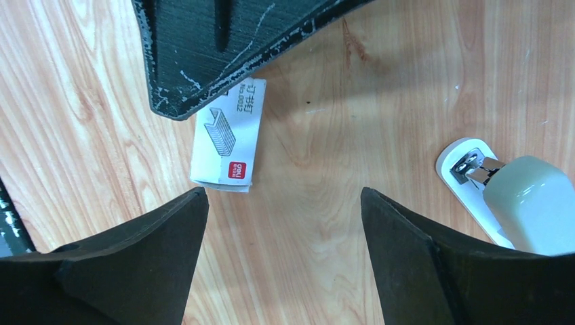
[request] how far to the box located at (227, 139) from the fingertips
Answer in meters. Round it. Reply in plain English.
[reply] The box located at (227, 139) sits 0.04 meters from the gripper's fingertips.
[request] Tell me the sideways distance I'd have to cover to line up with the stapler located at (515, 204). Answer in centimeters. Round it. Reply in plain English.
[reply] Laterally, the stapler located at (515, 204) lies away from the gripper tips by 10 centimeters to the right.
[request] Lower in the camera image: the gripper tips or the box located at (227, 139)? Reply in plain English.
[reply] In the camera image, the gripper tips appear lower than the box located at (227, 139).
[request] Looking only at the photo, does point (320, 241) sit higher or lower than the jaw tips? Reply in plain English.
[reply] Point (320, 241) is lower in the photo.
